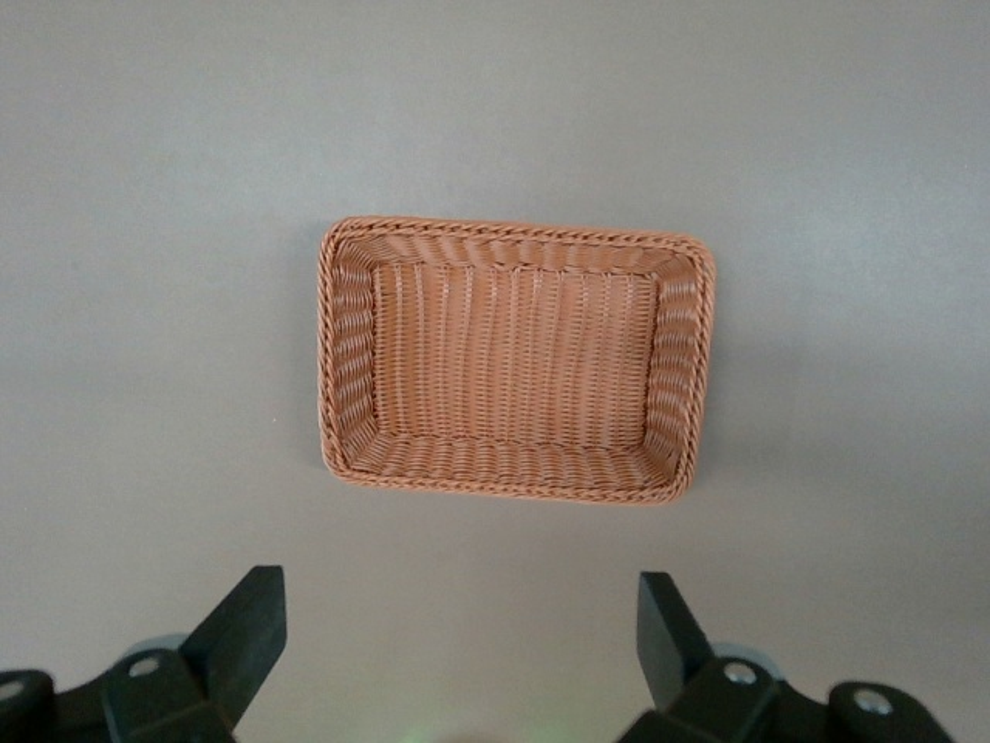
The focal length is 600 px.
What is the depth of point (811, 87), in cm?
54.0
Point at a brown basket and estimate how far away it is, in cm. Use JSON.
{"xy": [503, 359], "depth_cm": 59.3}
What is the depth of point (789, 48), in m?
0.54
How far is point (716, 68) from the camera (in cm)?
54.0
